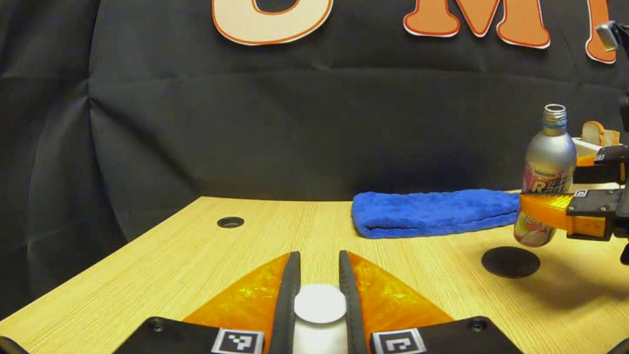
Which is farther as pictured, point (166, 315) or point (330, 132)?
point (330, 132)

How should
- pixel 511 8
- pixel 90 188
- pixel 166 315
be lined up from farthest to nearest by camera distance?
1. pixel 90 188
2. pixel 511 8
3. pixel 166 315

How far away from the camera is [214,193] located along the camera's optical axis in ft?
2.329

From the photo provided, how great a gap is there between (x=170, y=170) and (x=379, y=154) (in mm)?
534

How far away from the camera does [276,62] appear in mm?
538

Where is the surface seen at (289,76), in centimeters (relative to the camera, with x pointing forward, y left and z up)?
(55.1, 5.4, 24.1)

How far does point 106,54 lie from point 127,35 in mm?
79

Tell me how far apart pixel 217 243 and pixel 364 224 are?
0.270 metres

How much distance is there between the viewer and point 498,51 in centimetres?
45.3

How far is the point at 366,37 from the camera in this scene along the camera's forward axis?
49.5 centimetres

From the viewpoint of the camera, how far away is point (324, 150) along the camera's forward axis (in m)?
0.625

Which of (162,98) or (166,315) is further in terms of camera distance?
(162,98)

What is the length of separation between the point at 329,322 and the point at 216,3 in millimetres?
685

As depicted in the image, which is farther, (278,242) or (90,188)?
(90,188)

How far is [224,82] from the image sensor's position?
0.565m

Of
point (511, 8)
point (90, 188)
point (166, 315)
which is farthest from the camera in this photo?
point (90, 188)

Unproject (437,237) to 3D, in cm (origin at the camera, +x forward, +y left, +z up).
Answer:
(46.9, -22.3, -13.1)

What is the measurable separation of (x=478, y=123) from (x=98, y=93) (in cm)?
93.1

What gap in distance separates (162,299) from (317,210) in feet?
1.363

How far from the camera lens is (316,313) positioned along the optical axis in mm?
101

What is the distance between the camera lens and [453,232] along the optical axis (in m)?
0.466

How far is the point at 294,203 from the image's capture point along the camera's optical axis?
2.249ft

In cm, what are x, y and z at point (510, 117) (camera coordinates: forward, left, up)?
(51.8, -45.7, 13.9)
